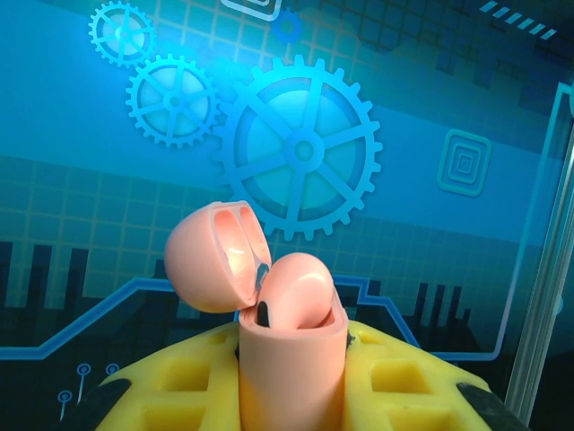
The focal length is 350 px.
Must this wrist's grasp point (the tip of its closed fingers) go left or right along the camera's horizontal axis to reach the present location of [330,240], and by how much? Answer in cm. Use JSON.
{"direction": "right", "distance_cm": 7.3}

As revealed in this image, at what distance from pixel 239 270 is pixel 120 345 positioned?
20.23 inches

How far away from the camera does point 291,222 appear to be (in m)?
0.567

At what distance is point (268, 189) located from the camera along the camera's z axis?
548 millimetres

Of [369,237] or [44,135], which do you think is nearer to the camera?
[44,135]

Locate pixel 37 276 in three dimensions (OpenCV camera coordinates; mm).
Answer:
(-329, 80, 455)

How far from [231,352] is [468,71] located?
2.393 ft

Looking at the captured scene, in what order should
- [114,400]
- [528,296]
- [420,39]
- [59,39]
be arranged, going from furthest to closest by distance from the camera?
[528,296]
[420,39]
[59,39]
[114,400]

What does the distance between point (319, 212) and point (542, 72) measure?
0.554 metres

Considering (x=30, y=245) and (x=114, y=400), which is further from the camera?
(x=30, y=245)

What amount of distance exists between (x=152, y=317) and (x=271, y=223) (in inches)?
8.89

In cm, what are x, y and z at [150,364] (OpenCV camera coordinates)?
(-2.8, 3.0, 7.1)

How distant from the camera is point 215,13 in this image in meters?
0.488

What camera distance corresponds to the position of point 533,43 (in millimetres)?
681

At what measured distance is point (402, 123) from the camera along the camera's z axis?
612mm

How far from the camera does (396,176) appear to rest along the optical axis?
24.49 inches

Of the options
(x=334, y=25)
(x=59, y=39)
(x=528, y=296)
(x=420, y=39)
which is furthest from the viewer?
(x=528, y=296)

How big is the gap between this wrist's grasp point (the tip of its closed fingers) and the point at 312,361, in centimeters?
3.1

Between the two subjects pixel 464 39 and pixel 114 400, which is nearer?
pixel 114 400

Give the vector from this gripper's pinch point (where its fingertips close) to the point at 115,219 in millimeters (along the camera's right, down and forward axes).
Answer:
(-238, -28, 386)

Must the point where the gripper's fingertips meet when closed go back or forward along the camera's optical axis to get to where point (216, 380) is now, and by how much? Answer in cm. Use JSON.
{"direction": "back", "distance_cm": 2.6}

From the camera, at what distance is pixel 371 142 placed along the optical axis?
597 millimetres

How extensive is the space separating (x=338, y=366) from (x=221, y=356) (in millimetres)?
25

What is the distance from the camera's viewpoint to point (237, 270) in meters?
0.075

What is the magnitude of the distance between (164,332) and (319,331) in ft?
1.686

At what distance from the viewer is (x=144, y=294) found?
503mm

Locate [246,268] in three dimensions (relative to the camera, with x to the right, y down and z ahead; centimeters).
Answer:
(-0.9, 1.2, 7.6)
